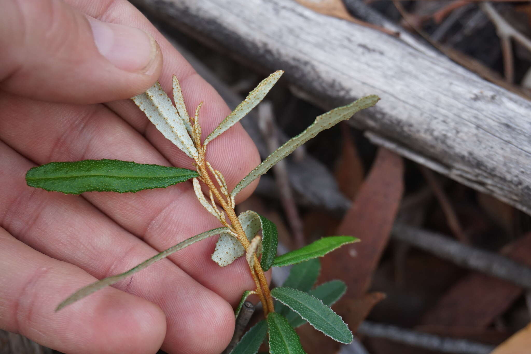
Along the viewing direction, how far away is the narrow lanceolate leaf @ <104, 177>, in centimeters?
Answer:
Roughly 15.7 centimeters.
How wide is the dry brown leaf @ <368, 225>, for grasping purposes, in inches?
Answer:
Probably around 0.6 inches.
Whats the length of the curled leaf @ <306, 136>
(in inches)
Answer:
1.6 inches, roughly.
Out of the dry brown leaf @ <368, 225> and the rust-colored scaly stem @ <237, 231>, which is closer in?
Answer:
The rust-colored scaly stem is closer to the camera.
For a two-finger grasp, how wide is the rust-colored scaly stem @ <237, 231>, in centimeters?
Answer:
Something like 0.2 centimeters.
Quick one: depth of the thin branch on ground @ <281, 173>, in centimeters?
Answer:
Somewhere near 23.5 centimeters.
